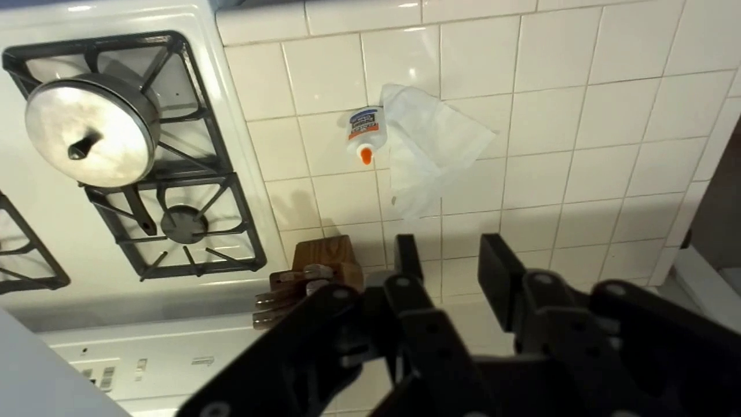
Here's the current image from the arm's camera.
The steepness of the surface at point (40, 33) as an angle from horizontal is 2°.
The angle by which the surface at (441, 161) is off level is 8°.
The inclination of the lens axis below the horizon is 53°.
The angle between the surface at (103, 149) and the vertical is 85°.
